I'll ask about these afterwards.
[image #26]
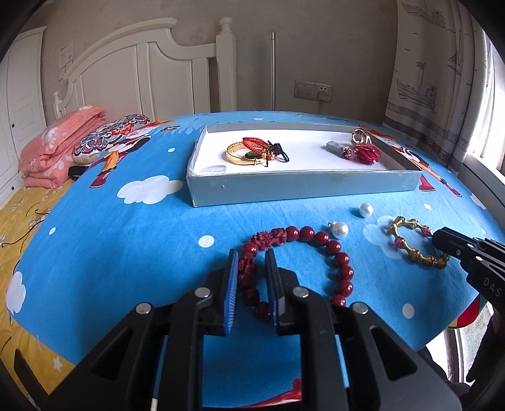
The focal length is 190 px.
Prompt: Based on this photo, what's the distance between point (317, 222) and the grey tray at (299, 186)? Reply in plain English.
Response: roughly 38 mm

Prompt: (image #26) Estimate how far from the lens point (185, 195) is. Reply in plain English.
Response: Roughly 197 mm from the viewpoint.

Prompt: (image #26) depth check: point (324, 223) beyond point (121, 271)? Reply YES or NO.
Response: YES

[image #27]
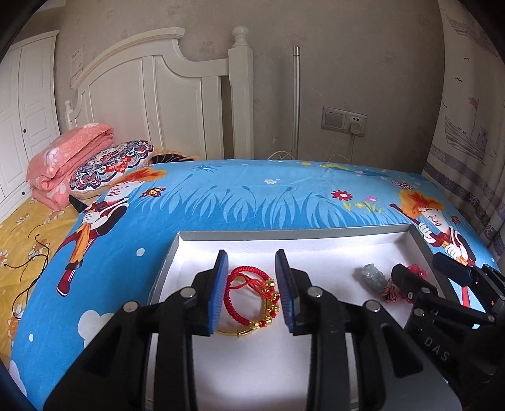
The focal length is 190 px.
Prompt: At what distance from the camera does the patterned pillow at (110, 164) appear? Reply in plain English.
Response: About 507 mm from the camera.

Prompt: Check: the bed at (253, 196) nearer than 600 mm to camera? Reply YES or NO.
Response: YES

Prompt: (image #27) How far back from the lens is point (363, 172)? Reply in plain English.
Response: Its depth is about 390 mm.

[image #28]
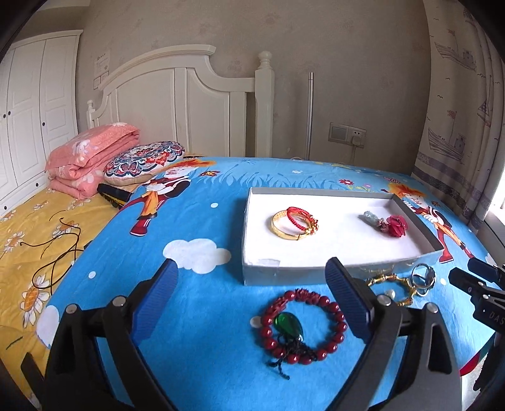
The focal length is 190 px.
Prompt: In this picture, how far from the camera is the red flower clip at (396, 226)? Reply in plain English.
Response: I'd estimate 241 mm.

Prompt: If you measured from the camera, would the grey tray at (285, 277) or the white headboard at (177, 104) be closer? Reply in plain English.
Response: The grey tray is in front.

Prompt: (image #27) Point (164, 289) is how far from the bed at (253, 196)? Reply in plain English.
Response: Around 201 mm.

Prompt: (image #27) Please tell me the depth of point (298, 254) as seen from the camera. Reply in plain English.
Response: The camera is 201 mm from point (298, 254).

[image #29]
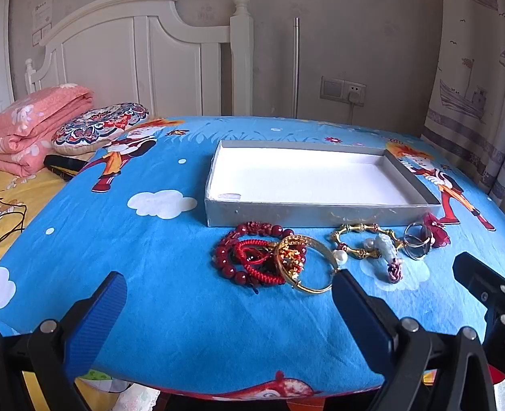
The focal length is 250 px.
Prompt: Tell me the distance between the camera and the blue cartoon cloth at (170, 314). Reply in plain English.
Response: It's roughly 171 mm from the lens.

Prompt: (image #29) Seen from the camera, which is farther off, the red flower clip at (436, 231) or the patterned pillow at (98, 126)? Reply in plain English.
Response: That's the patterned pillow.

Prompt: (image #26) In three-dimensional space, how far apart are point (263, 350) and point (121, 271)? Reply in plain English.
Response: Around 117 mm, point to point.

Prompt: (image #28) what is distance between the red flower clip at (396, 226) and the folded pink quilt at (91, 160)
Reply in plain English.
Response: Roughly 1180 mm.

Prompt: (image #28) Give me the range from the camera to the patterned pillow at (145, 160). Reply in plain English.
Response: About 630 mm.

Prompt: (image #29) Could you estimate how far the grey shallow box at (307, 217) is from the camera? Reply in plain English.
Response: The camera is 253 mm from the grey shallow box at (307, 217).

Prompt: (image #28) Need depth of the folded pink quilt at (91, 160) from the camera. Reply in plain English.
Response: Close to 726 mm.

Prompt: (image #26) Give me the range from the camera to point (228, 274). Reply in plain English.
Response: I'd estimate 90 mm.

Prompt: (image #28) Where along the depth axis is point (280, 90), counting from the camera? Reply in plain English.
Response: About 771 mm.

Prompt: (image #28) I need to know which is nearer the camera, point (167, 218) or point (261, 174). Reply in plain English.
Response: Point (167, 218), by the look of it.

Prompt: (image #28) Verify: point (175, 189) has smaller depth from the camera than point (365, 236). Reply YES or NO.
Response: NO

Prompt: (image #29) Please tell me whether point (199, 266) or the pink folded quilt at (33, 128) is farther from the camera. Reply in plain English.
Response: I think the pink folded quilt at (33, 128).

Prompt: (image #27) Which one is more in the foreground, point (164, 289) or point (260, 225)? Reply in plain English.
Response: Point (164, 289) is nearer.

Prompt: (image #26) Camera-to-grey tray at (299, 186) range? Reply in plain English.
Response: Somewhere near 179 mm.

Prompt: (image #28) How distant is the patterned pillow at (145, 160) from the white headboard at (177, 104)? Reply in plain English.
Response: That's roughly 462 mm.

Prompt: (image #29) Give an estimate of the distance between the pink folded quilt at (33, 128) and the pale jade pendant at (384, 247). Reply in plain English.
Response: That's roughly 1187 mm.

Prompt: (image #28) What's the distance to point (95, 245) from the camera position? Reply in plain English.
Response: I'd estimate 229 mm.

